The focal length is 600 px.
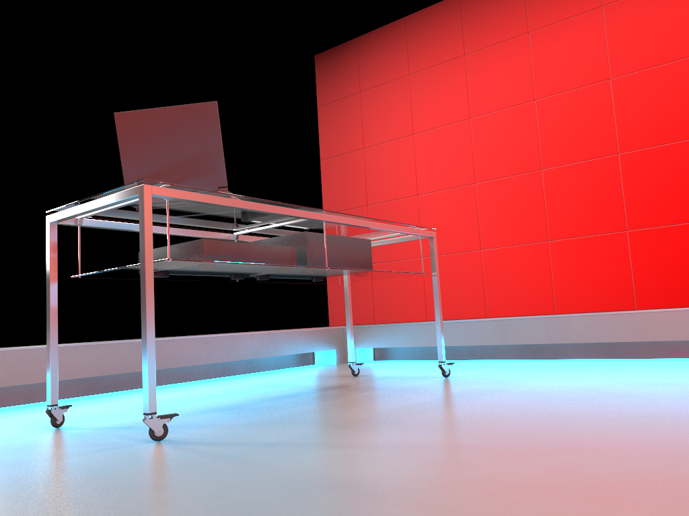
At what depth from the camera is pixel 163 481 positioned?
1.12m

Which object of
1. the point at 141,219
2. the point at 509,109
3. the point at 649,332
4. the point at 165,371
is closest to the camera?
the point at 141,219

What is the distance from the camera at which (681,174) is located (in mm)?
3591

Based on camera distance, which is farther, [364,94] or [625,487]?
[364,94]

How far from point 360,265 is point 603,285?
2.04 m

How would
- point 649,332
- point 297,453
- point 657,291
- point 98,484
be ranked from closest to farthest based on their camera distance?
point 98,484, point 297,453, point 649,332, point 657,291

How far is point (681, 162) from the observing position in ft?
11.8

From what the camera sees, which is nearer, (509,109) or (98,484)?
(98,484)

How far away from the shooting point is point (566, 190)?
4017 millimetres

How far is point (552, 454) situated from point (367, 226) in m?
1.35

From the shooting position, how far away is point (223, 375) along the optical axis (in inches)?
139

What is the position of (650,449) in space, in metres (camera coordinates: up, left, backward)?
(-0.37, -0.59, -1.15)

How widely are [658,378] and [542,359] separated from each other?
1.19 m

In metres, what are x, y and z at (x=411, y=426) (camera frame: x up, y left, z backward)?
(-0.44, -0.17, -1.54)

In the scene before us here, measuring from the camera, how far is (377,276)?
2677mm

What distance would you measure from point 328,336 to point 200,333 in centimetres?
91

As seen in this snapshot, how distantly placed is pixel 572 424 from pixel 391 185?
3.61 meters

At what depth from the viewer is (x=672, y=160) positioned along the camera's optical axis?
3.63 m

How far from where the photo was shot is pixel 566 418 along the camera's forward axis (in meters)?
1.53

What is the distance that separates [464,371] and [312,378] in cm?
77

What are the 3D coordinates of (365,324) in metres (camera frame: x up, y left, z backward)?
(-0.56, -0.17, -5.01)

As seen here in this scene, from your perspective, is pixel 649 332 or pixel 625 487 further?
pixel 649 332

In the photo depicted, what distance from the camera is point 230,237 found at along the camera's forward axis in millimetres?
2496
